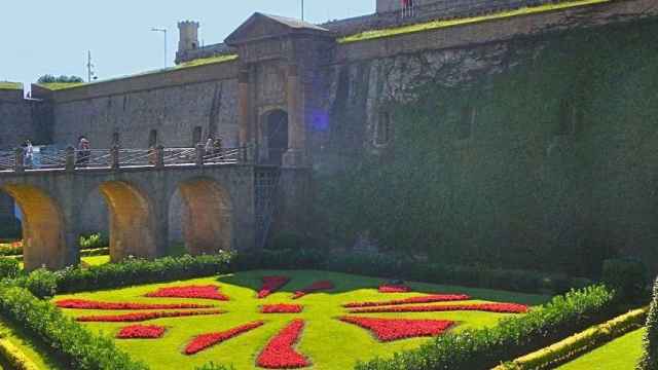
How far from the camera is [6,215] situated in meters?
42.2

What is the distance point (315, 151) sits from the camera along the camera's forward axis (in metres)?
31.0

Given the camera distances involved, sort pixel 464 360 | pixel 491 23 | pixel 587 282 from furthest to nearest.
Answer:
pixel 491 23 → pixel 587 282 → pixel 464 360

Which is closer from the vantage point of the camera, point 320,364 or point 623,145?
point 320,364

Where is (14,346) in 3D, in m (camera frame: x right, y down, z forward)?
(-6.13, 3.16, 16.12)

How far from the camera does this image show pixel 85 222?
42.7 m

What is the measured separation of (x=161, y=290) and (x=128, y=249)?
664 cm

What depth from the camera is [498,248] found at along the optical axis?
83.7 feet

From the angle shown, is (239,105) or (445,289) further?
(239,105)

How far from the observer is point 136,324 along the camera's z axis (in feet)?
62.2

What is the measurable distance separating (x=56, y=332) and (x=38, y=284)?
6.30 metres

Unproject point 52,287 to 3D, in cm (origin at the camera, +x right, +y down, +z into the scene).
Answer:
(-735, 272, 2200)

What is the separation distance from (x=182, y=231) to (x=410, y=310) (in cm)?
1998

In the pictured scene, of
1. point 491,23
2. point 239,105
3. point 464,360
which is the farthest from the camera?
point 239,105

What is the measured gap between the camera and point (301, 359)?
15.5 metres

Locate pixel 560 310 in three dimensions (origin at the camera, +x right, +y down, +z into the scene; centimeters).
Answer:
(457, 248, 1630)

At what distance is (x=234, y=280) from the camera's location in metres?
25.1

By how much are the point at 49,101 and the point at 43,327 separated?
3202 cm

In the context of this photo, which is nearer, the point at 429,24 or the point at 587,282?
the point at 587,282

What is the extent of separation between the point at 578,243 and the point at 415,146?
6738mm

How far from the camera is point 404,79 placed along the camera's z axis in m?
29.1

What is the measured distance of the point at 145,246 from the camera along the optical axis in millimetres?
28672

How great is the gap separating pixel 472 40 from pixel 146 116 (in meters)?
19.2
